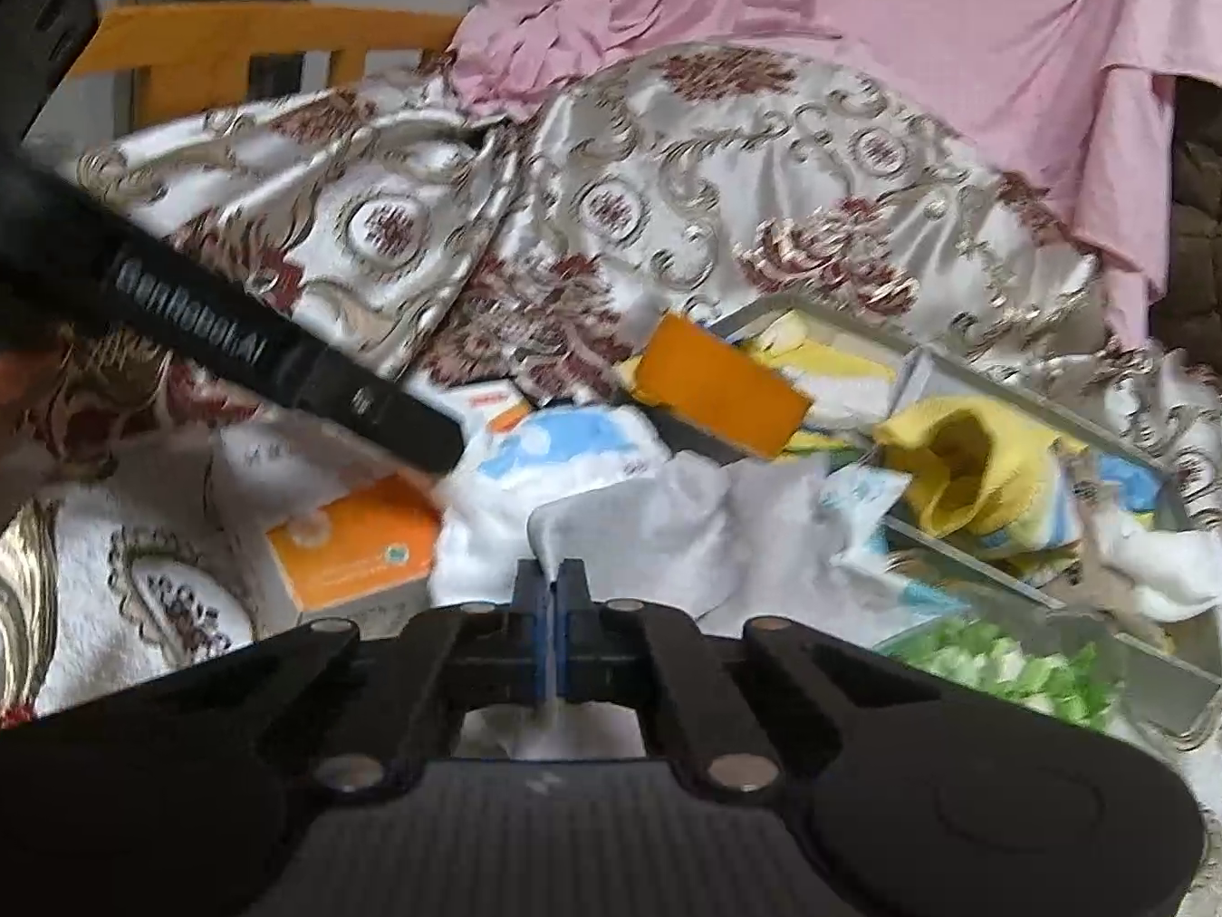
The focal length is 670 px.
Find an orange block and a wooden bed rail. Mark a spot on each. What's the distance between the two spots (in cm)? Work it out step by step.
Orange block: pixel (712, 384), depth ≈ 32.3 cm
Wooden bed rail: pixel (188, 53), depth ≈ 48.9 cm
Gap in the image plane ≈ 52.0 cm
Depth gap = 48.9 - 32.3 = 16.6 cm
Distance = √(gap in the image plane² + depth gap²) = √(52.0² + 16.6²) = 54.6 cm
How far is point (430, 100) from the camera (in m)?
0.692
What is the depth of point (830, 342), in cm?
49.7
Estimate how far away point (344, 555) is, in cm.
19.3
